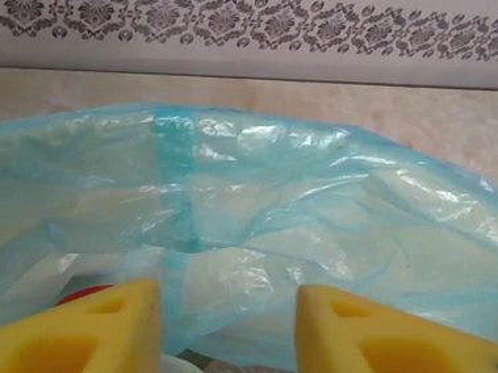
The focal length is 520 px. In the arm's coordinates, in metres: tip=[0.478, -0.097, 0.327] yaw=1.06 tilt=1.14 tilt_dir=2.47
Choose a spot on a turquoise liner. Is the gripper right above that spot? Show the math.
Turquoise liner: at (338, 195)
Going straight down, the gripper lands: below the picture
Error right in the picture ≈ 0.053 m
Error up in the picture ≈ 0.055 m
Picture right, in the arm's axes = (cos(yaw), sin(yaw)) = (cos(1.06), sin(1.06)) = (0.489, 0.872)
Picture up, in the arm's axes = (-sin(yaw), cos(yaw)) = (-0.872, 0.489)
Move = error right · picture right + error up · picture up = 0.053 · (0.489, 0.872) + 0.055 · (-0.872, 0.489) = (-0.022, 0.073) m
Goal = tip + move = (0.478, -0.097) + (-0.022, 0.073) = (0.456, -0.024) m
Distance to move = √((-0.022)² + 0.073²) = 0.076 m
Lined up (within 0.02 m)? 0.076 ≥ 0.02, so no
